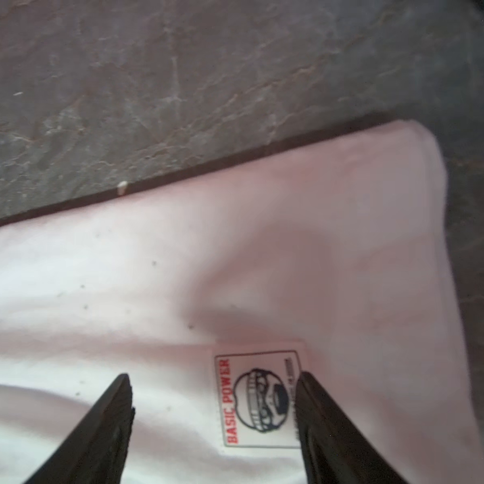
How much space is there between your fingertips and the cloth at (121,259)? Something like 0.072 m.
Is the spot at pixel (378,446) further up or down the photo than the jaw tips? The spot at pixel (378,446) is further down in the photo.
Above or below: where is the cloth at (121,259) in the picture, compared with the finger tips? In the picture, the cloth at (121,259) is above the finger tips.
